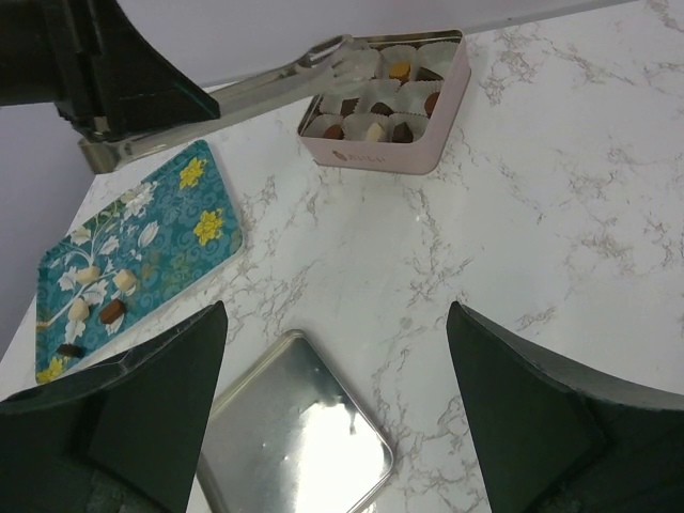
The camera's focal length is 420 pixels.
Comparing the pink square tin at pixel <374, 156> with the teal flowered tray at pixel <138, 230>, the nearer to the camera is the pink square tin.
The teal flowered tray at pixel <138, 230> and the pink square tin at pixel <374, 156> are 41 centimeters apart.
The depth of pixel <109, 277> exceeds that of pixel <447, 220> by 18 centimeters.
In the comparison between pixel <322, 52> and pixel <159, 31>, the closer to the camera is pixel <322, 52>.
